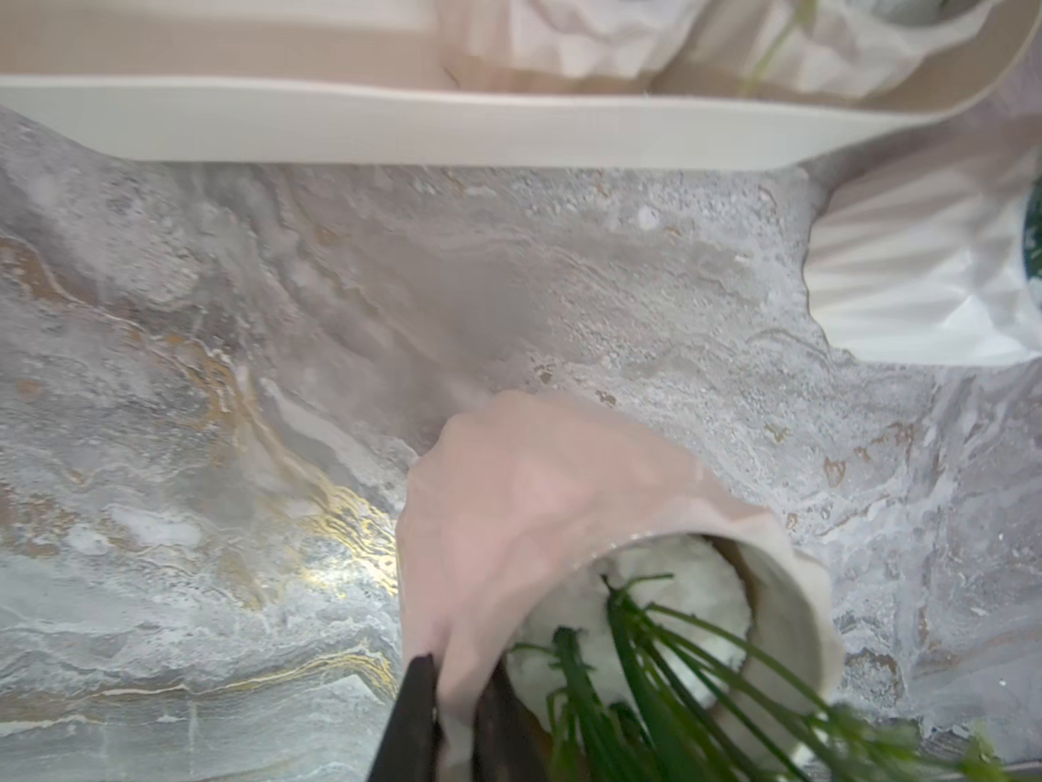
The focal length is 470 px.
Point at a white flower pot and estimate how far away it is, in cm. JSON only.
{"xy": [915, 263], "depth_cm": 18.6}
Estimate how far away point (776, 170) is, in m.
0.229
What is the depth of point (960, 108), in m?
0.151
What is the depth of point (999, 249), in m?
0.164
